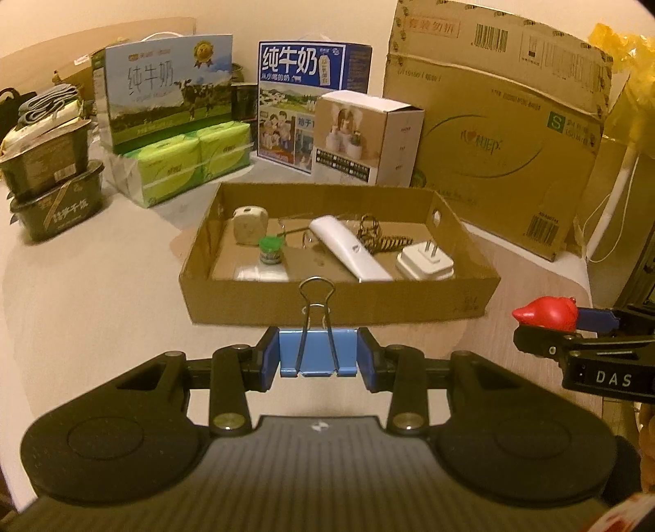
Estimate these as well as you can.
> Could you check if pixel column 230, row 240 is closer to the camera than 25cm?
No
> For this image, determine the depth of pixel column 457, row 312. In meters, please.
0.319
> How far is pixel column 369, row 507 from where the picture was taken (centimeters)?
3.7
